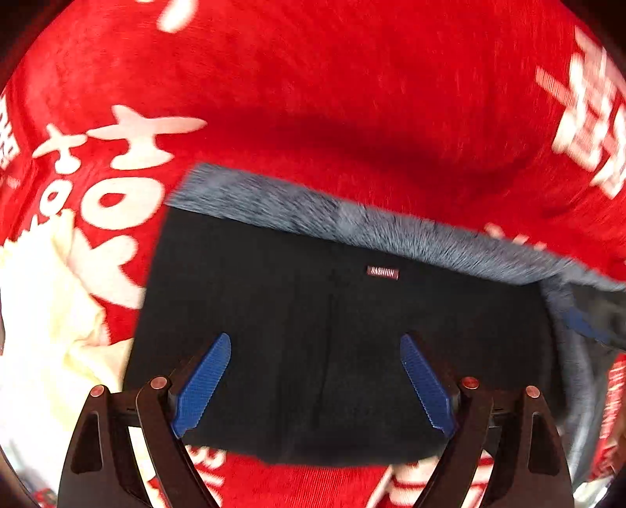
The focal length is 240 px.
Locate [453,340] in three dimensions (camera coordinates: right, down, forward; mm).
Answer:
(105, 57, 154)

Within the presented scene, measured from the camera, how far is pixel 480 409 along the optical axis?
0.173 ft

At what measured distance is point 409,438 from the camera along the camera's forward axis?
0.417 ft

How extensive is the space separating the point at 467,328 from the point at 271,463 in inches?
6.83

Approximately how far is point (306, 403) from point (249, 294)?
79 millimetres

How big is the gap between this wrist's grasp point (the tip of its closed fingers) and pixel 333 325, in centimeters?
2.4

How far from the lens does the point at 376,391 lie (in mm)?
138

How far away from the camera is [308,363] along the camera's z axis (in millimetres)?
142

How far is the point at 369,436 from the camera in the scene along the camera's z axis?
0.127 metres

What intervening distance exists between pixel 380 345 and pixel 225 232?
132 millimetres

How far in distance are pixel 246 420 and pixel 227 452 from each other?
3.1 cm

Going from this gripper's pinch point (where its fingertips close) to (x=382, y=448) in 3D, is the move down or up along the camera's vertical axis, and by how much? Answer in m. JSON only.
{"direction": "down", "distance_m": 0.089}

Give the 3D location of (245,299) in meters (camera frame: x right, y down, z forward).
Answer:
(-0.044, 0.022, 0.151)

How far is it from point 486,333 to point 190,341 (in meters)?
0.224

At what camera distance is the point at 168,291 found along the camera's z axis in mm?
149

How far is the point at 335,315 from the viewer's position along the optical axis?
0.153m

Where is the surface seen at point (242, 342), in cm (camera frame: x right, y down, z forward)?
(-4.4, 4.8, 14.3)

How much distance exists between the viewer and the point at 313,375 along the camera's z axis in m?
0.139

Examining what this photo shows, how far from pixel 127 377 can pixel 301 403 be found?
0.129 m

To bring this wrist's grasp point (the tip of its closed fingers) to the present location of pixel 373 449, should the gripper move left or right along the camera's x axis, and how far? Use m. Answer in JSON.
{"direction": "right", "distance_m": 0.040}

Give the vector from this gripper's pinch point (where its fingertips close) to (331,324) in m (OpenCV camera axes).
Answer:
(0.012, 0.003, 0.020)

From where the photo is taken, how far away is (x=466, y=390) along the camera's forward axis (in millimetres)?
63
